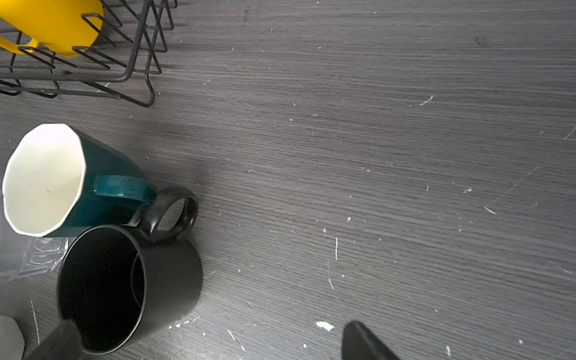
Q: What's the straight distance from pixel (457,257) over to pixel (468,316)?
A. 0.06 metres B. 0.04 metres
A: B
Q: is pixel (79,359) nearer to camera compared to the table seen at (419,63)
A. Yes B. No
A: A
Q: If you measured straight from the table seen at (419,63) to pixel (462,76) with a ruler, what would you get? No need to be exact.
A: 0.03 metres
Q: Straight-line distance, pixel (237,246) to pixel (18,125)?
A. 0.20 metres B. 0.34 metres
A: B
